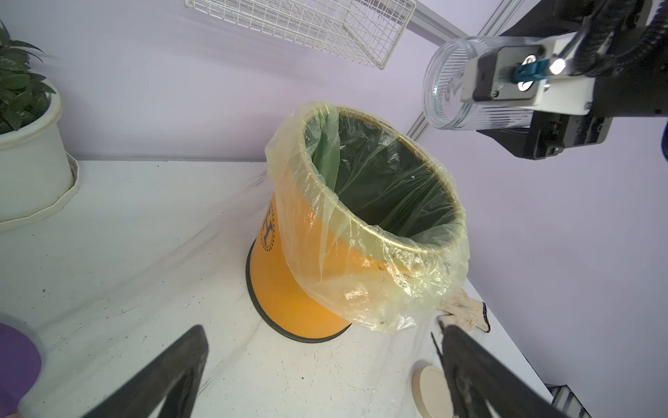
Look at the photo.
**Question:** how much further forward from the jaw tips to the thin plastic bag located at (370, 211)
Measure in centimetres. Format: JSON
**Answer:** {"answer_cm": 32.3}

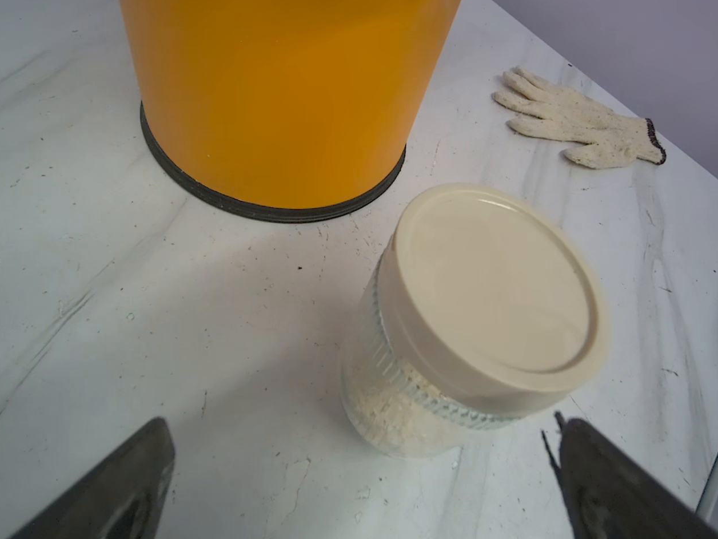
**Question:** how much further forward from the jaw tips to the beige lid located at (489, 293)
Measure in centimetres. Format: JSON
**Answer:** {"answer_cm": 4.3}

